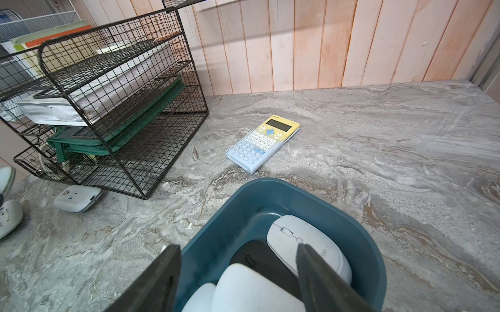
For the TCP to aim directly at the black mouse near x=253, y=256, the required in-plane correction is 1.5 cm to the right and 11.6 cm down.
The fingertips would draw level with the black mouse near x=253, y=256 after a forward move of 7.8 cm.
Seen from the wrist camera, the box near x=217, y=224 is offset from the fingertips by 3.0 cm to the left.
Depth-wise, along the approach, the box near x=217, y=224 lies in front of the fingers by 9.7 cm.
